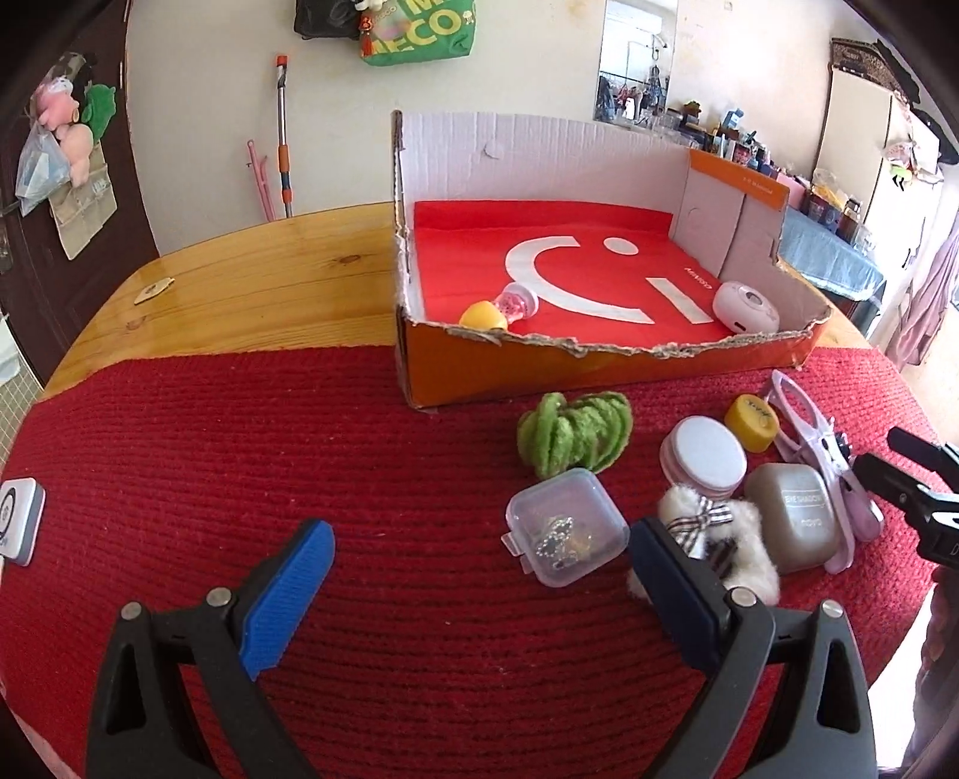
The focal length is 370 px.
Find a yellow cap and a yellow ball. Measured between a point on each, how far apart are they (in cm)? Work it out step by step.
Yellow cap: at (751, 422), depth ≈ 13.7 cm
Yellow ball: at (482, 315), depth ≈ 16.1 cm
Gap across the image ≈ 13.4 cm
Depth gap = 16.1 − 13.7 = 2.4 cm
Distance = √(gap across the image² + depth gap²) = √(13.4² + 2.4²) = 13.6 cm
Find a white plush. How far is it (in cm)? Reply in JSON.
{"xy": [718, 533], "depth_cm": 10.2}
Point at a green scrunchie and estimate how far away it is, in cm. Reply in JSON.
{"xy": [575, 434], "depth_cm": 11.5}
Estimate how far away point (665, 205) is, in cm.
28.0
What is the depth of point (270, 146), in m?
0.811
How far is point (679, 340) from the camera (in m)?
0.188
